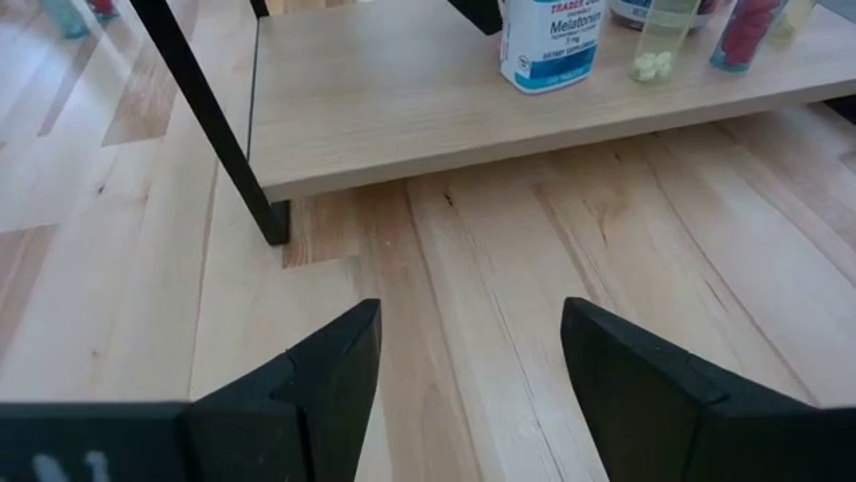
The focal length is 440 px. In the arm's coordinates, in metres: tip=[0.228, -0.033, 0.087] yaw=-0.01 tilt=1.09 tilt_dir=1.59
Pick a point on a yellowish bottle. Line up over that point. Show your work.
Yellowish bottle: pixel (785, 35)
Going straight down, the gripper lands at: (478, 443)
Offset right in the picture ≈ 0.214 m
Offset up in the picture ≈ 0.230 m
Picture right, in the arm's axes = (cos(yaw), sin(yaw)) = (cos(-0.01), sin(-0.01)) = (1.000, -0.010)
Picture up, in the arm's axes = (-sin(yaw), cos(yaw)) = (0.010, 1.000)
Move = offset right × picture right + offset up × picture up = 0.214 × (1.000, -0.010) + 0.230 × (0.010, 1.000) = (0.216, 0.228) m
Goal = tip + move = (0.228, -0.033) + (0.216, 0.228) = (0.444, 0.195) m
Length of the move = √(0.216² + 0.228²) = 0.314 m
Already lined up (within 0.02 m)? 0.314 ≥ 0.02, so no
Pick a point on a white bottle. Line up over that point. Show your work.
White bottle: pixel (551, 27)
Going straight down, the gripper lands at: (478, 443)
Offset right in the picture ≈ 0.048 m
Offset up in the picture ≈ 0.176 m
Picture right, in the arm's axes = (cos(yaw), sin(yaw)) = (cos(-0.01), sin(-0.01)) = (1.000, -0.010)
Picture up, in the arm's axes = (-sin(yaw), cos(yaw)) = (0.010, 1.000)
Move = offset right × picture right + offset up × picture up = 0.048 × (1.000, -0.010) + 0.176 × (0.010, 1.000) = (0.050, 0.176) m
Goal = tip + move = (0.228, -0.033) + (0.050, 0.176) = (0.278, 0.143) m
Length of the move = √(0.050² + 0.176²) = 0.183 m
Already lined up (within 0.02 m)? 0.183 ≥ 0.02, so no
